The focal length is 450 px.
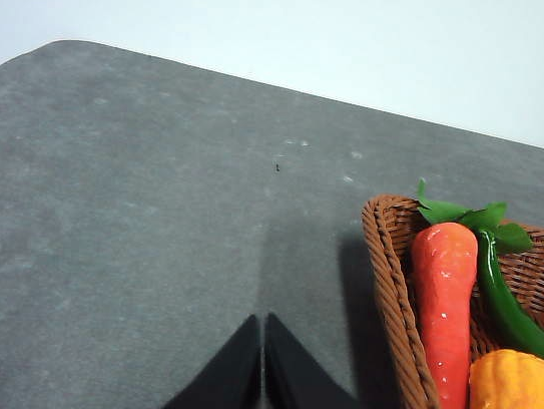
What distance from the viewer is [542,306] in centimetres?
35.0

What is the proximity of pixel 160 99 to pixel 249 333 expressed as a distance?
1.659 ft

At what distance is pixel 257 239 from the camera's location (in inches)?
14.52

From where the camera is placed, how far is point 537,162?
69.1cm

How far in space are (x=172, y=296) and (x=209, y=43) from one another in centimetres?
51.3

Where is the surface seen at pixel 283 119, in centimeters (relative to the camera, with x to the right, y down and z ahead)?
(1.5, -11.3, 61.2)

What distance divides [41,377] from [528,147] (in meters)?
0.77

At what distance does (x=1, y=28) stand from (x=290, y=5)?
44.2cm

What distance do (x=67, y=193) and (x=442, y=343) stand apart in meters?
0.29

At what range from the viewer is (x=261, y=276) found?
0.33 metres

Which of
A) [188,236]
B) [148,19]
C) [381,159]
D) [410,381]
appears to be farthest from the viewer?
[148,19]

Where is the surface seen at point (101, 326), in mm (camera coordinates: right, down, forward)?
(-98, 70, 261)

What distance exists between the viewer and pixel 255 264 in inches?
13.44

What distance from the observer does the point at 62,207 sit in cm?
34.6

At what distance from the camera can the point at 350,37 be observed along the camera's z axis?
2.265 ft

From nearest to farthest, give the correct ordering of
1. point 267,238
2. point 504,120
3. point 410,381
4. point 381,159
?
point 410,381
point 267,238
point 381,159
point 504,120

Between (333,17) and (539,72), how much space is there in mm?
326

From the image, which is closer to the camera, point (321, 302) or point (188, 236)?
point (321, 302)

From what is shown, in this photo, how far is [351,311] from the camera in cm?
31.9

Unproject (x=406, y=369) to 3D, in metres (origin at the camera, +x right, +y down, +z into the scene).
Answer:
(0.059, 0.072, 0.198)

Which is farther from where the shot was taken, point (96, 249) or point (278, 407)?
point (96, 249)

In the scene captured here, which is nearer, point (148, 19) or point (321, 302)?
point (321, 302)

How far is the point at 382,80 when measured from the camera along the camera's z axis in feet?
2.36
